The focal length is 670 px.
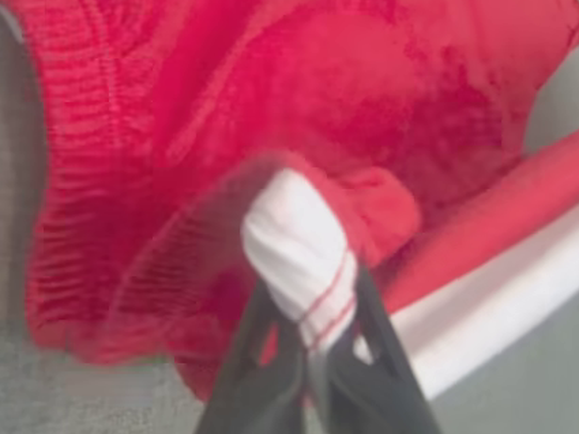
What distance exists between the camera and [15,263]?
0.157 m

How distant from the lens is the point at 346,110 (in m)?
0.213

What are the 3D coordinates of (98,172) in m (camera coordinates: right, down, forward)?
(-0.042, -0.010, 0.153)

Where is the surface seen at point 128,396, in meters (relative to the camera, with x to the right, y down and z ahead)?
(-0.042, 0.048, 0.184)

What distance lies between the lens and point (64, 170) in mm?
150

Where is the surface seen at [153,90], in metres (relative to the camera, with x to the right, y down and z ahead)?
(-0.032, -0.030, 0.160)

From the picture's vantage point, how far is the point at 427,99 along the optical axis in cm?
24.7

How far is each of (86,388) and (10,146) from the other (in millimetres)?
64

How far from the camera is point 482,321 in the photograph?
0.123 meters

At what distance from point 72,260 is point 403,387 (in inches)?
3.93

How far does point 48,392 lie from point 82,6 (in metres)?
0.092

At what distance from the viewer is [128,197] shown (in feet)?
0.517

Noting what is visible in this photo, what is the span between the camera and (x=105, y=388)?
0.586 feet

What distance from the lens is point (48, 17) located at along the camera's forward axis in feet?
0.479

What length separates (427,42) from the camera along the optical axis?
245 mm
